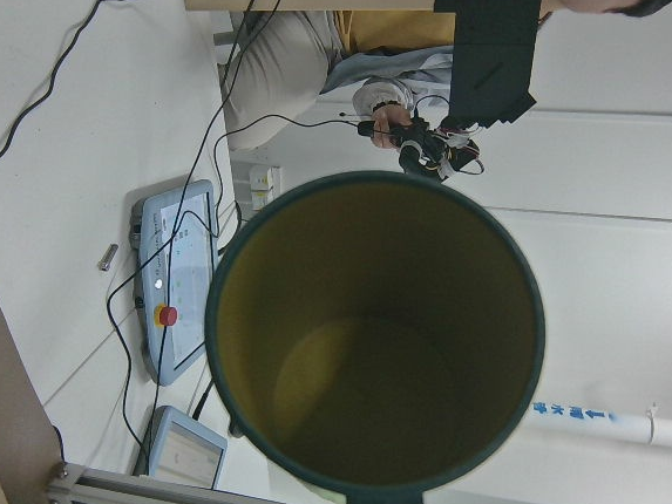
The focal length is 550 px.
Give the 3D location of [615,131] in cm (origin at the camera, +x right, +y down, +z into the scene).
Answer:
(107.9, -46.5, 210.1)

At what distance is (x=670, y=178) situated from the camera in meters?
2.143

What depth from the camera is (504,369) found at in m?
0.133

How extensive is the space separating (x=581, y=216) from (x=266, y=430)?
7.861ft

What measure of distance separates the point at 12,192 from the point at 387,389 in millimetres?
532

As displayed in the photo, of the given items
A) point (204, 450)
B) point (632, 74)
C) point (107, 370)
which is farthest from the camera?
point (632, 74)

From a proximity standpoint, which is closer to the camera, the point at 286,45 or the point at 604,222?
the point at 286,45

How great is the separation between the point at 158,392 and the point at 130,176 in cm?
35.5

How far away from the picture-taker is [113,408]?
2.528ft

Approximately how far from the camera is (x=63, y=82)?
628 millimetres

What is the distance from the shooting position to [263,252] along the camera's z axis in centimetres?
13.6

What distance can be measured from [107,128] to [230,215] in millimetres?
430

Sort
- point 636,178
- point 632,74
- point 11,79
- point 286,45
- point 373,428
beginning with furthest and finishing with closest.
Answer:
point 636,178, point 632,74, point 286,45, point 11,79, point 373,428

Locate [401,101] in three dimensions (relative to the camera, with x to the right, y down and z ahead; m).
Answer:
(0.150, -0.345, 1.254)

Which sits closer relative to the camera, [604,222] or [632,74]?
[632,74]

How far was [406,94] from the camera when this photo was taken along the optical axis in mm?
1308

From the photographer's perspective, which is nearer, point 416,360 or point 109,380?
point 416,360

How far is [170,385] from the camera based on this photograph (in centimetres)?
92.3

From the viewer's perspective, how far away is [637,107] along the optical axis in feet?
6.698

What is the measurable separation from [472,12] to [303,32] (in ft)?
1.671

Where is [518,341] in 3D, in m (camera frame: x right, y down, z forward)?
(0.043, 0.021, 0.128)

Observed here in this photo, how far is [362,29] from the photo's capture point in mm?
1349

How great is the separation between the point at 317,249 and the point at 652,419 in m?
2.664
